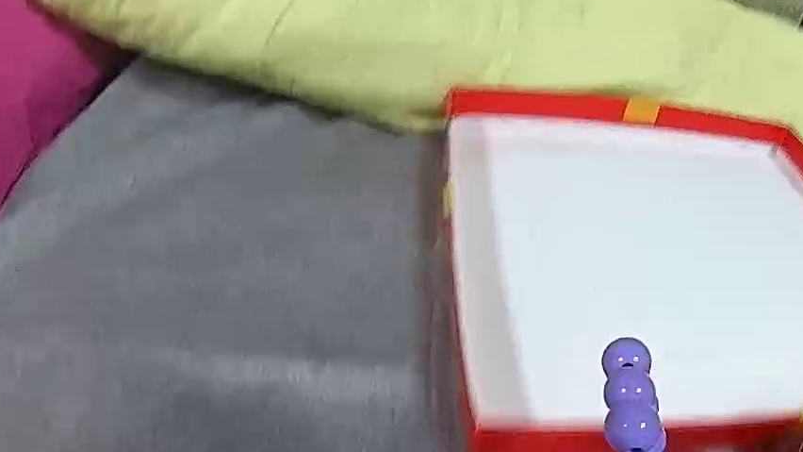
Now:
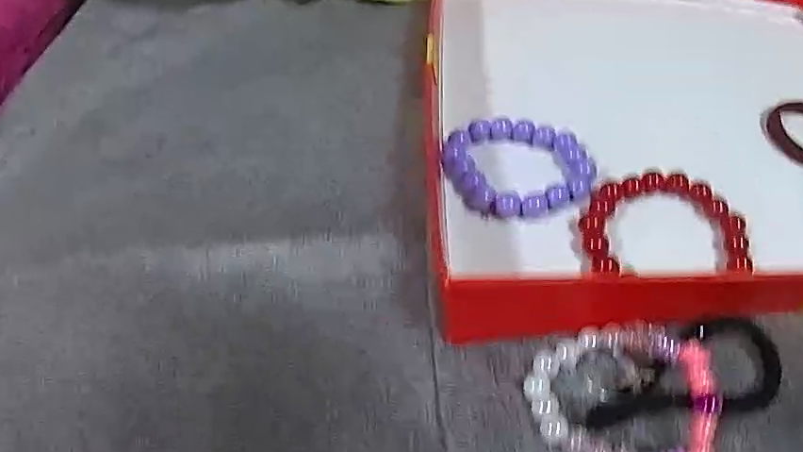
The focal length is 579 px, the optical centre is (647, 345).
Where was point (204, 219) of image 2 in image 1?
[232, 326]
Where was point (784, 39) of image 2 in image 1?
[758, 179]
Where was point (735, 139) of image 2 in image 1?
[711, 281]
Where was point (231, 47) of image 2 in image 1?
[254, 156]
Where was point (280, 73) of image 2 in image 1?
[300, 191]
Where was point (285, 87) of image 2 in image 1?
[305, 206]
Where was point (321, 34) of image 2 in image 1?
[338, 155]
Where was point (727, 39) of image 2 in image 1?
[707, 183]
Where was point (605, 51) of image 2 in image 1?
[596, 196]
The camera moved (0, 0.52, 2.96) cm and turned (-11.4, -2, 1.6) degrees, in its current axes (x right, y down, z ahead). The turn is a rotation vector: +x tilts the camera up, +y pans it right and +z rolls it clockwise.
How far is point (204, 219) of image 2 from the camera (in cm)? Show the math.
In image 1: (232, 326)
Lens distortion: too large to triangulate
Depth ≈ 16.7 cm
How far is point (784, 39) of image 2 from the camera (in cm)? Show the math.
In image 1: (758, 179)
Lens distortion: too large to triangulate
Depth ≈ 34.0 cm
